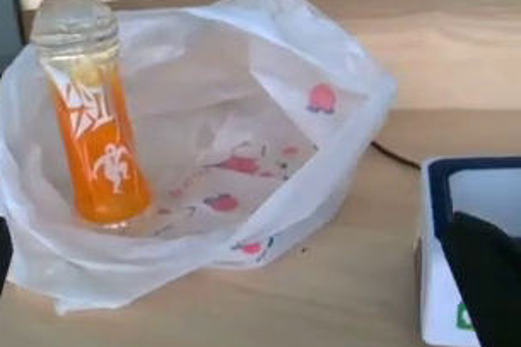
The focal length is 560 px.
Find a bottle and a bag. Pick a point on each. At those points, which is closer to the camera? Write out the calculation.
Bottle: pixel (74, 36), depth ~ 40.7 cm
Bag: pixel (236, 161), depth ~ 58.8 cm
Depths: 40.7 < 58.8
Closer to the camera: bottle
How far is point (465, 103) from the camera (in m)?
0.618
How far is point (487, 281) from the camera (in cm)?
10.5
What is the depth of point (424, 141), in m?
0.565
